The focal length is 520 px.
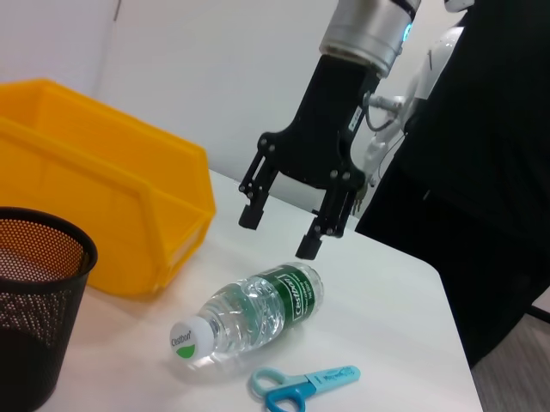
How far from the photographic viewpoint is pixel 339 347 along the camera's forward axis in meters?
0.527

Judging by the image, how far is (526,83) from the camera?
869mm

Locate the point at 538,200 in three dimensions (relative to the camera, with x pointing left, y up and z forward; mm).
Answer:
(-462, 13, 907)

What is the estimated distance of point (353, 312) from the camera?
23.75 inches

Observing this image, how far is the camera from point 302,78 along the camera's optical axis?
0.814m

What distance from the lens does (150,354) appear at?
41.5cm

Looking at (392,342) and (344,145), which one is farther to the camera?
(392,342)

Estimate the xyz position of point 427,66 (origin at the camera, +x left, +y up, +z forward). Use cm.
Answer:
(-60.8, 54.6, 202.6)

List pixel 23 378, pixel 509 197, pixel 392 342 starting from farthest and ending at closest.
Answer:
pixel 509 197
pixel 392 342
pixel 23 378

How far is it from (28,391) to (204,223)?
248mm

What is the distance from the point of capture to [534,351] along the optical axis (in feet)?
8.488

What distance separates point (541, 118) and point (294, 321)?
0.631 metres

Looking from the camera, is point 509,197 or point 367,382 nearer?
point 367,382

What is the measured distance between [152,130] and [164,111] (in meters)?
0.323

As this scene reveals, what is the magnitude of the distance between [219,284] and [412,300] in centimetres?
28.5

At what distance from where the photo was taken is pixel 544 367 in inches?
97.05

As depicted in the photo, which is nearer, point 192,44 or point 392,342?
point 392,342

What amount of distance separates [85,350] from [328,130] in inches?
9.69

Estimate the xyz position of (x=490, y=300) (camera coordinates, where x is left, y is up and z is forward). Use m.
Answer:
(-0.420, -0.177, 1.004)

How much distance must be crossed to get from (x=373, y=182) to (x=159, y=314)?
2044 millimetres

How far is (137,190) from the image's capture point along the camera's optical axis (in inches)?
16.05

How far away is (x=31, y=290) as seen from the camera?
27.7cm

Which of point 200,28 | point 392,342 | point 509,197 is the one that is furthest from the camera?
point 509,197
